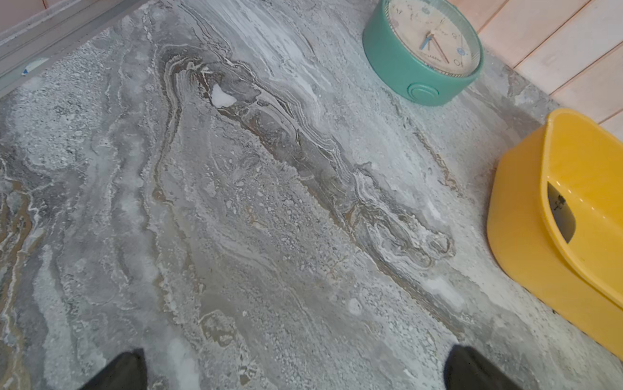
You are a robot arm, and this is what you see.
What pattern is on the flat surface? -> Grey and brown marble-like swirls
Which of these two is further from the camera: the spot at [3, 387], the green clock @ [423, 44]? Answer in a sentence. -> Looking at the spot at [3, 387] and the green clock @ [423, 44], the one further back is the green clock @ [423, 44].
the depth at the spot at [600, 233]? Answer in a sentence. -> Relative to the camera, the spot at [600, 233] sits at a depth of 34.5 cm.
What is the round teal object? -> It is a small analogue clock.
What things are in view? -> A green clock and a yellow container
